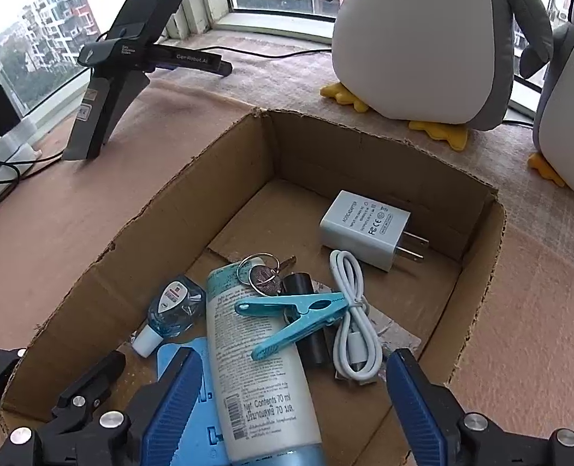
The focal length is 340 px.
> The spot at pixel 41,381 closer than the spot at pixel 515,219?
yes
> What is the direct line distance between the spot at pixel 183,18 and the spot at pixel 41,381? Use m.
The spot at pixel 183,18 and the spot at pixel 41,381 sit about 0.573 m from each other.
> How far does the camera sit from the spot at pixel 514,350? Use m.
The distance between the lens and the spot at pixel 514,350 is 0.162 m.
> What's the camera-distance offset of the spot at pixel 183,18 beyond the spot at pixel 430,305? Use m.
The spot at pixel 183,18 is farther from the camera than the spot at pixel 430,305 by 0.302 m.
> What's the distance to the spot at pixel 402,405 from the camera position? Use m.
In camera coordinates, the spot at pixel 402,405 has a depth of 0.089 m.
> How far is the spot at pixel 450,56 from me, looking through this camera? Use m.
The spot at pixel 450,56 appears at a camera distance of 0.220 m.
